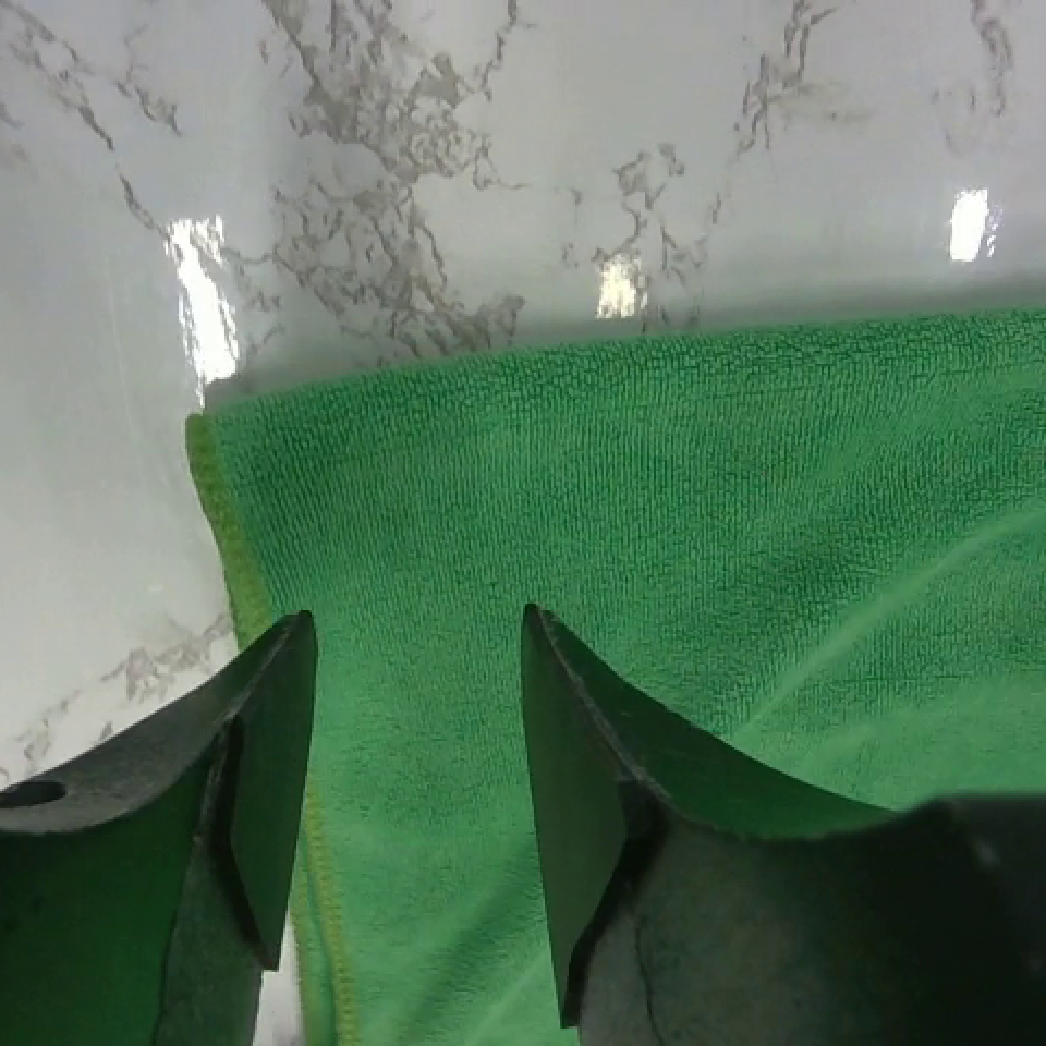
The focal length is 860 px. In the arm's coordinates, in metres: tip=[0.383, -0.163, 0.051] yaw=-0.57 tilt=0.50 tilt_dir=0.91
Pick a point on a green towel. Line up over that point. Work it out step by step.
Green towel: pixel (831, 534)
Going straight down, the gripper lands at: (409, 560)
Gap right in the image ≈ 0.089 m
Gap up in the image ≈ 0.005 m
Image right, in the arm's axes = (cos(yaw), sin(yaw)) = (cos(-0.57), sin(-0.57)) = (0.842, -0.540)
Image up, in the arm's axes = (-sin(yaw), cos(yaw)) = (0.540, 0.842)
Move = gap right * image right + gap up * image up = 0.089 * (0.842, -0.540) + 0.005 * (0.540, 0.842) = (0.078, -0.044) m
Target = tip + move = (0.383, -0.163) + (0.078, -0.044) = (0.461, -0.207) m
Distance to move = sqrt(0.078^2 + (-0.044)^2) = 0.090 m
Already lined up (within 0.02 m)? 0.090 >= 0.02, so no
